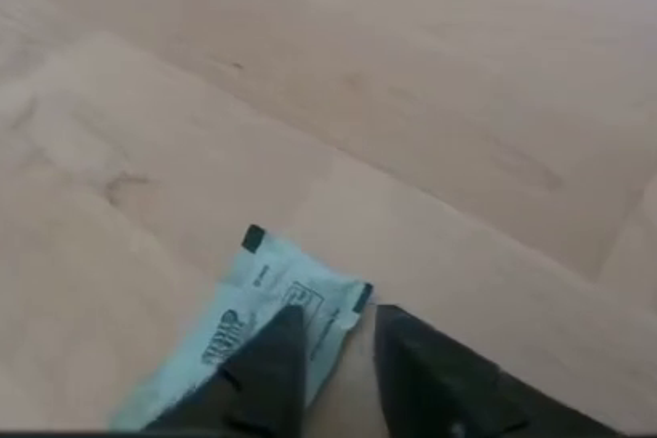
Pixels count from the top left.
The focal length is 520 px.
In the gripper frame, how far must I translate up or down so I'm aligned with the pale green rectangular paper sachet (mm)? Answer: up: 12 mm
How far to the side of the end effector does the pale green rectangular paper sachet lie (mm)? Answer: left: 13 mm
